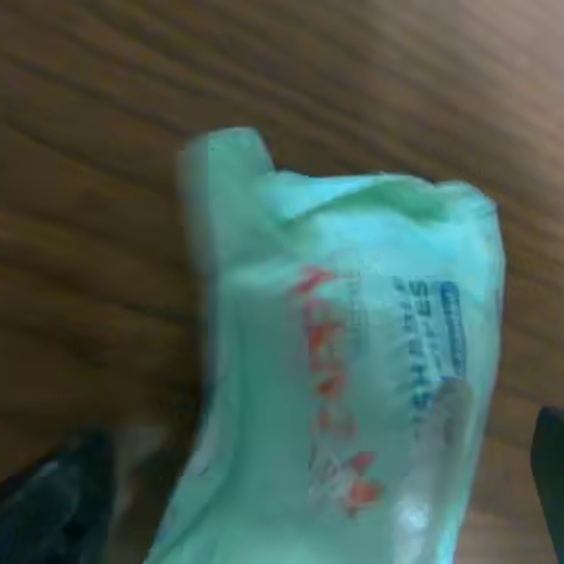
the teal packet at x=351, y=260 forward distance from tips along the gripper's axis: 11mm
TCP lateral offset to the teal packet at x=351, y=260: right: 8mm
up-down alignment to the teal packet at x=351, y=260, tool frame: up: 37mm
